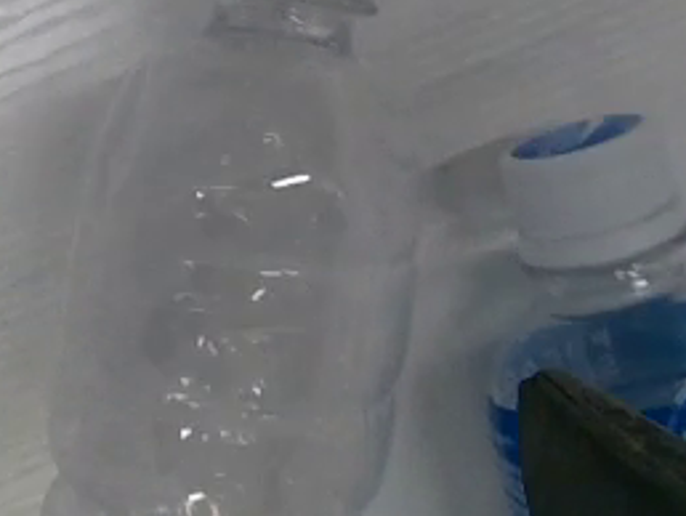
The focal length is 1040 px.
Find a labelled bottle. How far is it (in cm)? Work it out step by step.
Location: (237, 323)
Edge pixels: (62, 356), (390, 406)
Span in the image = sqrt((390 - 62)^2 + (406 - 356)^2) = 332 px
Actual span ≈ 7.5 cm
Depth = focal length * actual span / span in the image = 1040 * 7.5 / 332 = 23.5 cm
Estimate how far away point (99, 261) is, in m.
0.22
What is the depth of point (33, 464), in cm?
23.4
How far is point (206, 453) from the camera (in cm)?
23.5
